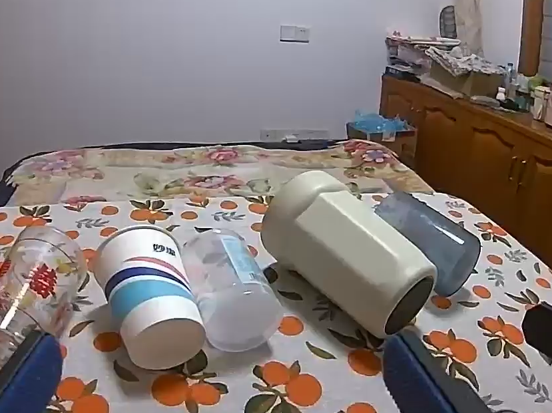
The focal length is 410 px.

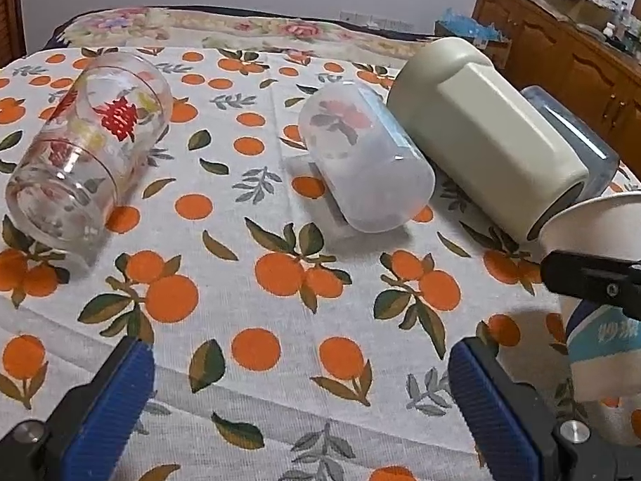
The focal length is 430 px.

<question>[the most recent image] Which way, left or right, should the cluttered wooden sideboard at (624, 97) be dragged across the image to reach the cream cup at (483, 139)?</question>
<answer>left</answer>
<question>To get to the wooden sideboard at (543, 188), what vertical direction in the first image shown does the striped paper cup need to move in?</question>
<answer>up</answer>
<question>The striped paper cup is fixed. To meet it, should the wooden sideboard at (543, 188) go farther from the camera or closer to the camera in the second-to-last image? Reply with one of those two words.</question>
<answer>closer</answer>
